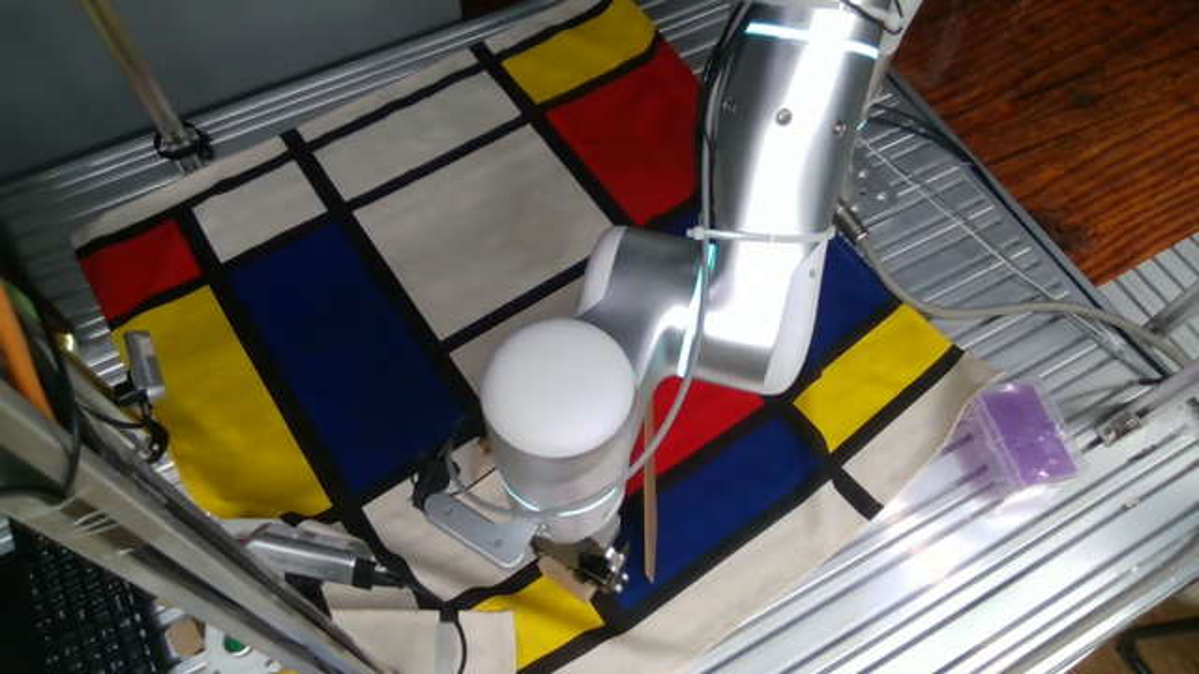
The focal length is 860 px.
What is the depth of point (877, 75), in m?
1.00
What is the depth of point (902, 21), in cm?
90.9
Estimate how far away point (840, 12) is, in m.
0.53
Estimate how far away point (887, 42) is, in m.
0.94
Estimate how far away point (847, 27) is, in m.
0.53
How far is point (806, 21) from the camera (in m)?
0.53
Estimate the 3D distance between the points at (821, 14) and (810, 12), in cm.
0.7
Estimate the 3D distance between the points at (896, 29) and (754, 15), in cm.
45.5
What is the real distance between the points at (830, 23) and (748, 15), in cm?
5.2
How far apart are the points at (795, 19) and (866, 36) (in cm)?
4.8
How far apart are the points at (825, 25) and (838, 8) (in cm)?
1.2
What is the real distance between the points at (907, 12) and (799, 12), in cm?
44.4
